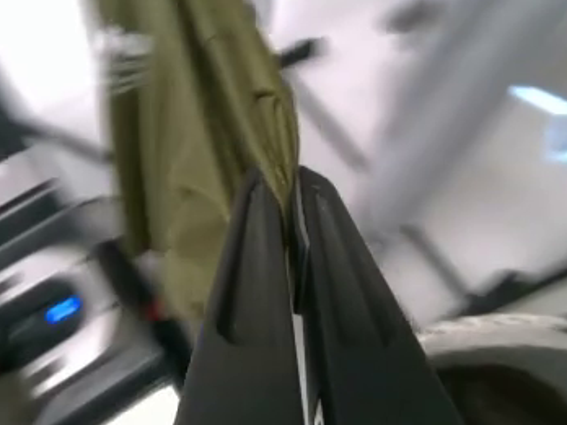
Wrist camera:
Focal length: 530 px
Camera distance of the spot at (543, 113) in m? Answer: 1.32 m
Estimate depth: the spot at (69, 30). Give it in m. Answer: 1.25 m
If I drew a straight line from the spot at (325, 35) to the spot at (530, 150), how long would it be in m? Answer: 0.57 m
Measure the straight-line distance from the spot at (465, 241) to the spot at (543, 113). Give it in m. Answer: 0.41 m
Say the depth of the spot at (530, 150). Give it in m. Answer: 1.28 m
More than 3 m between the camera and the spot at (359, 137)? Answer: No
